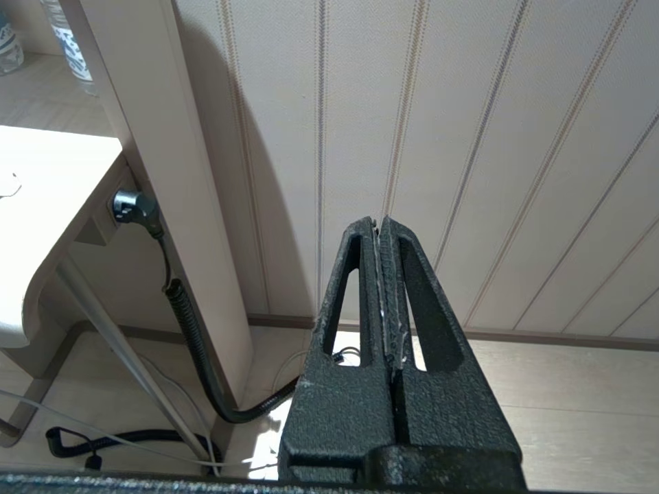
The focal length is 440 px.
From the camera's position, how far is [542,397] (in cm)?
106.9

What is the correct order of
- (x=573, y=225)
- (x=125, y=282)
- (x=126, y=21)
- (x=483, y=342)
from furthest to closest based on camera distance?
(x=483, y=342), (x=125, y=282), (x=573, y=225), (x=126, y=21)

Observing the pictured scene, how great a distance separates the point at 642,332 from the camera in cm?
109.0

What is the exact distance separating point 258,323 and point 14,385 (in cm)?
60.4

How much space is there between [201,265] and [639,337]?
1.10 m

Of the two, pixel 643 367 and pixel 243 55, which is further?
pixel 643 367

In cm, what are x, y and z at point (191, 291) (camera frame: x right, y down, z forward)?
(-20.0, 6.5, 64.2)

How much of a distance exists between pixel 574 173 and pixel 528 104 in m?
0.17

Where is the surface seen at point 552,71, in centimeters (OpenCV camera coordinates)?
(31.4, -24.8, 61.5)

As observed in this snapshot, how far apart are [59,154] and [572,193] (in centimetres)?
77.5

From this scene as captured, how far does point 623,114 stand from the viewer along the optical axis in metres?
0.65

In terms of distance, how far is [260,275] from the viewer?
1.03 meters

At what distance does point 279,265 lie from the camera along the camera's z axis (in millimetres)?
1003

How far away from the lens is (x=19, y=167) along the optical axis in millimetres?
435

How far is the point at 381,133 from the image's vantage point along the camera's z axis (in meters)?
0.72

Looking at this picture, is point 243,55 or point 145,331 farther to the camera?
point 145,331

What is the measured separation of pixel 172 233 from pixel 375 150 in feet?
1.19

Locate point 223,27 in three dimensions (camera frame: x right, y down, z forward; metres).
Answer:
(-0.146, -0.302, 0.611)

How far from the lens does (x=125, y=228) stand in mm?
894

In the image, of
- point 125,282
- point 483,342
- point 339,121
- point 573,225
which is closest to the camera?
point 339,121

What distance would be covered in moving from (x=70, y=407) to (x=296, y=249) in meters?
0.67

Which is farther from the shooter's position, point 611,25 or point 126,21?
point 611,25

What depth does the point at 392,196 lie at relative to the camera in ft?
2.67
